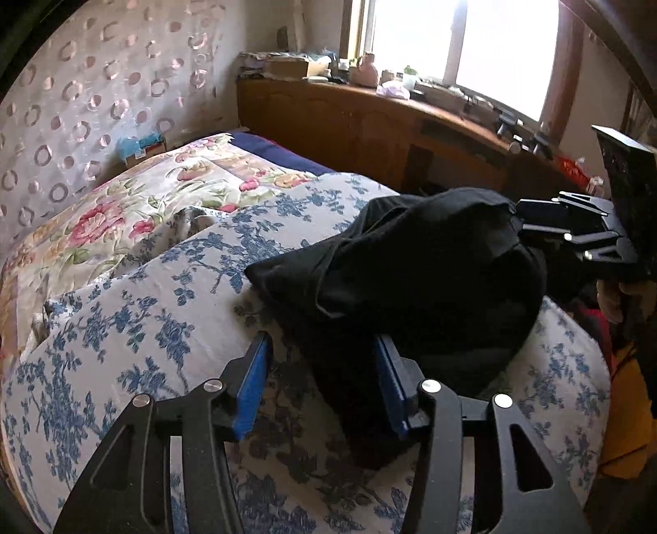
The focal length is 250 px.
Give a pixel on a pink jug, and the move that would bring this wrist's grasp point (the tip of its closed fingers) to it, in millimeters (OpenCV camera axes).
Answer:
(366,70), offset (241, -1196, 941)

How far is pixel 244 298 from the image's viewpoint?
0.595 ft

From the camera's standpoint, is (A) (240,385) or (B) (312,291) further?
(B) (312,291)

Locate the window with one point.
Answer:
(493,45)

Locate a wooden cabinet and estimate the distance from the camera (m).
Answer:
(370, 132), 1.108 m

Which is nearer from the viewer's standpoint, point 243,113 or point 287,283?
point 287,283

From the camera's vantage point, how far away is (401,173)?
113.9cm

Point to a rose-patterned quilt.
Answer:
(164, 193)

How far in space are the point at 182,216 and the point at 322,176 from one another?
13.71 inches

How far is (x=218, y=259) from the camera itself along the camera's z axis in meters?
0.204

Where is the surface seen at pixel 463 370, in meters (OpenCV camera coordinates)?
(0.077, 0.051, 0.117)

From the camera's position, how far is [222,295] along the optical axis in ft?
0.595

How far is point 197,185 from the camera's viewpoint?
0.735m

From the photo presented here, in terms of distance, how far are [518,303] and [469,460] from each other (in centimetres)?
10.2

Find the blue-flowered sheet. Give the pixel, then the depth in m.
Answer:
[136,312], 0.162 m

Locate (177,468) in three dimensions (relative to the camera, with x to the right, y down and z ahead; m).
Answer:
(-0.084, 0.110, 0.096)

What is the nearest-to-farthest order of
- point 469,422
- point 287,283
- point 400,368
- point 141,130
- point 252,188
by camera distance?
point 469,422
point 400,368
point 287,283
point 252,188
point 141,130

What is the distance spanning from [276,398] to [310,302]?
62 millimetres

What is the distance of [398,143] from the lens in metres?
1.059

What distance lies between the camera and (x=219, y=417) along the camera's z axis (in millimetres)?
67

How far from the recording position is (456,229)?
122mm

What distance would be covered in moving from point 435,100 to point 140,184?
1.459 m

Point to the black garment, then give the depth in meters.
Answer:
[411, 279], 0.130 meters
